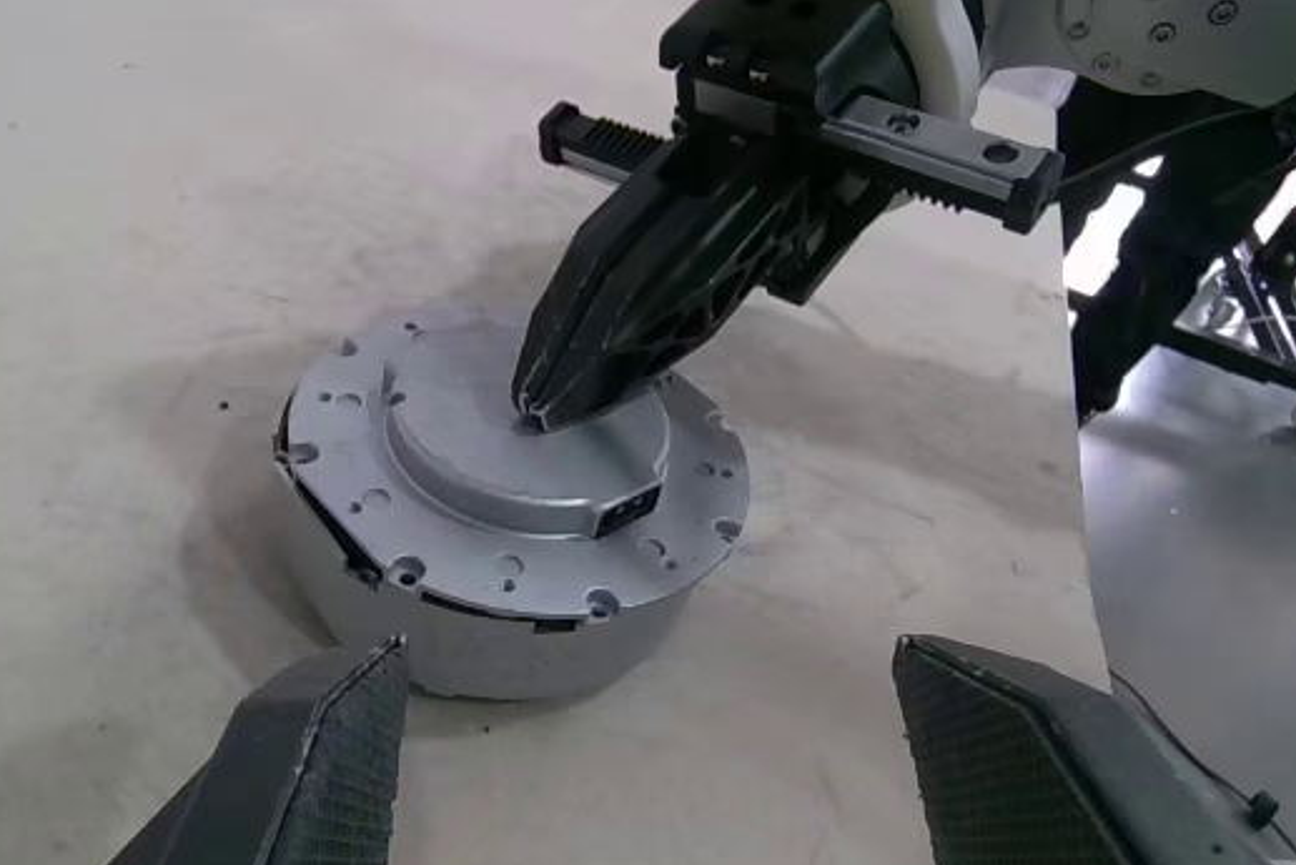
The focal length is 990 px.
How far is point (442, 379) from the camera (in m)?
0.19
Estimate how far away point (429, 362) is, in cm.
19.5
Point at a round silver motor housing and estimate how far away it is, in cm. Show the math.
Pixel: (532, 557)
Endpoints: (279, 435), (695, 582)
Apparent size = √((695 - 279)² + (582 - 435)²) = 441 px
Real size ≈ 8.0 cm
Distance = focal length × real size / apparent size = 990 × 8.0 / 441 = 18.0 cm
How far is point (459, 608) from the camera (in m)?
0.16
